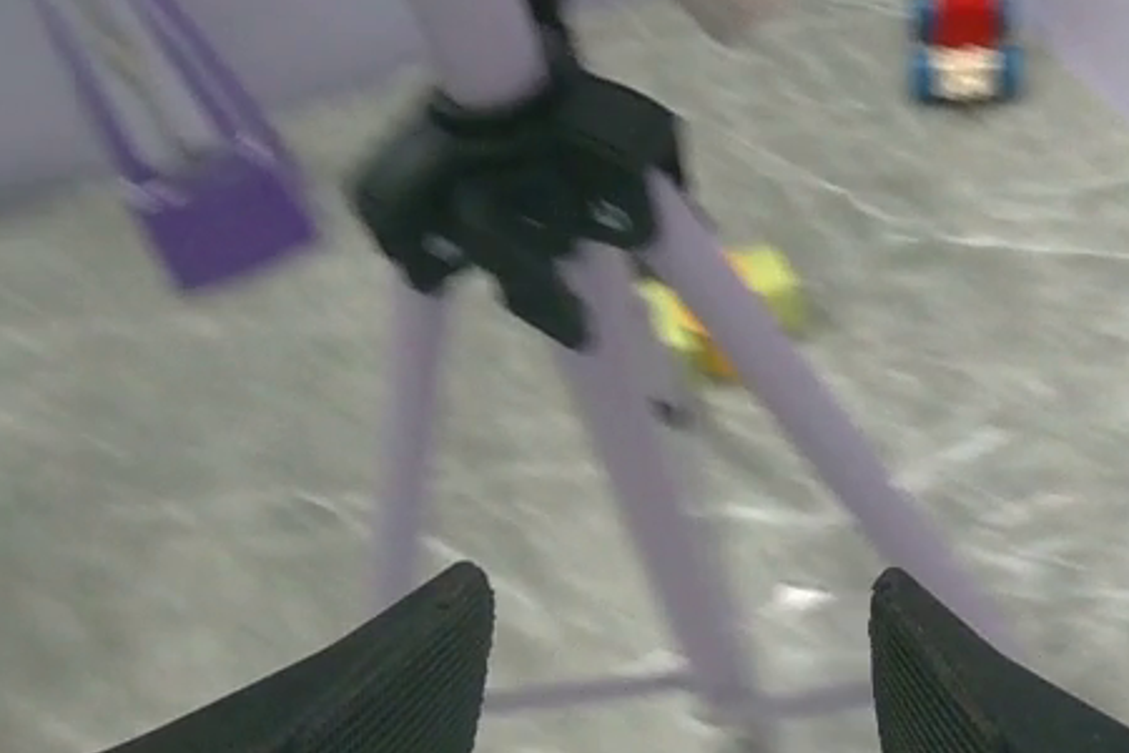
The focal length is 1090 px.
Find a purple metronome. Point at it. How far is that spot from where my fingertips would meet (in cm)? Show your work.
Where the fingertips would meet: at (675, 589), depth ≈ 14.9 cm
Purple metronome: at (174, 119), depth ≈ 59.1 cm
Forward = object depth − fingertip depth = 59.1 − 14.9 = 44.2 cm
Right of the fingertips ≈ -29.1 cm
Down from the fingertips ≈ -20.0 cm
Distance = √(forward² + right² + down²) = √(44.2² + (-29.1)² + (-20.0)²) = 56.6 cm
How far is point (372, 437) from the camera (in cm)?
55.7
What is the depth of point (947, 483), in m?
0.49
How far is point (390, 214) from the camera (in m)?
0.20
